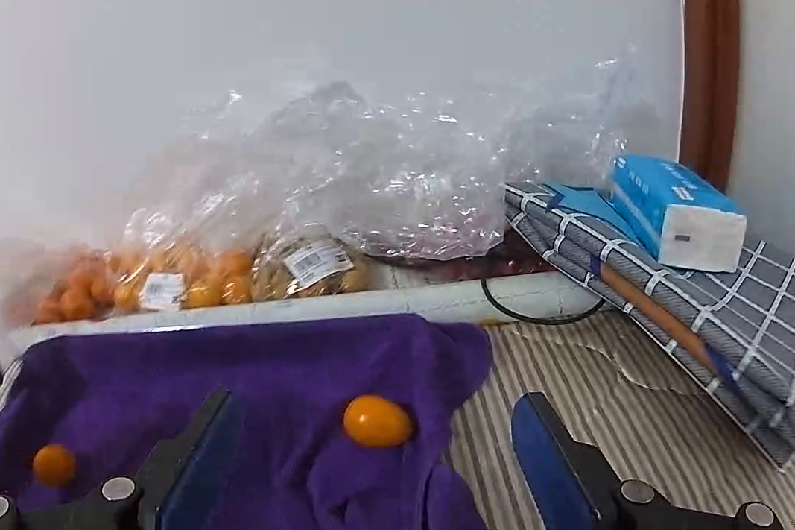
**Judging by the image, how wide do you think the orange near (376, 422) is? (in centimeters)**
4.1

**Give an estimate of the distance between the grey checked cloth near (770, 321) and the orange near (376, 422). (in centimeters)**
32.0

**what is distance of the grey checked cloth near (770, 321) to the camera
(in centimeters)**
26.7

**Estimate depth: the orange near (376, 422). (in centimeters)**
26.2

